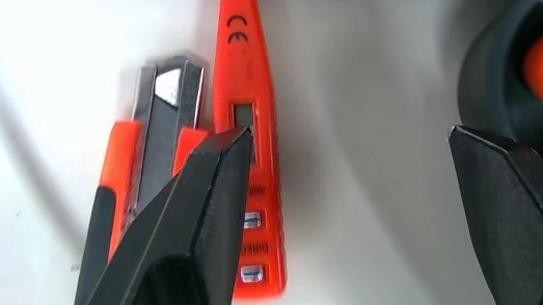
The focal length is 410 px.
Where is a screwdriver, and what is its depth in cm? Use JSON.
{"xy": [244, 102], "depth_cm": 11.6}
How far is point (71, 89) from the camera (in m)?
0.128
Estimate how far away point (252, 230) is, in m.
0.115
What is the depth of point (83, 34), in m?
0.129
